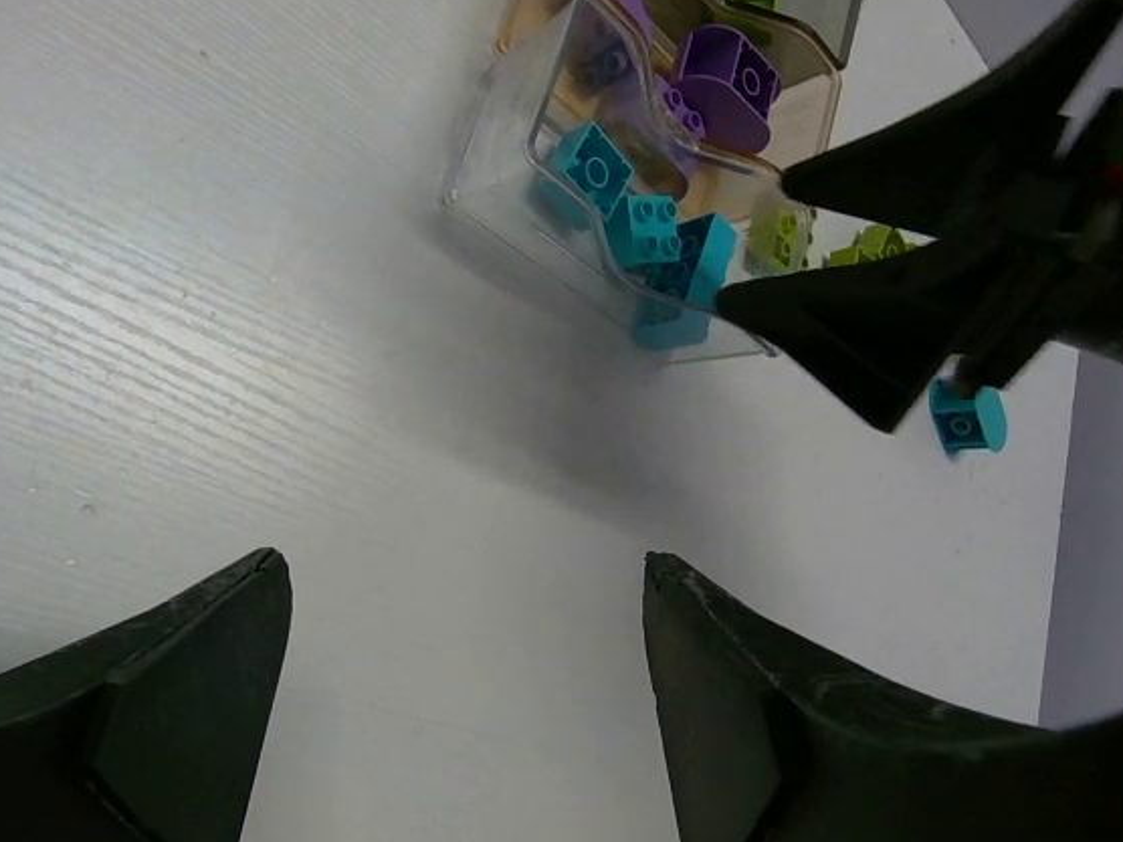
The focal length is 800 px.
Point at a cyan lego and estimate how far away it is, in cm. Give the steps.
Location: (966, 416)
Opposite edges: (933, 417), (1005, 413)
Apparent size = √((1005 − 933)² + (417 − 413)²) = 72 px
Physical size ≈ 5.2 cm
Depth = focal length × physical size / apparent size = 800 × 5.2 / 72 = 57.8 cm
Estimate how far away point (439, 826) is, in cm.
32.6
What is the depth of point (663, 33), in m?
0.403
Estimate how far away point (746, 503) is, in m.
0.449
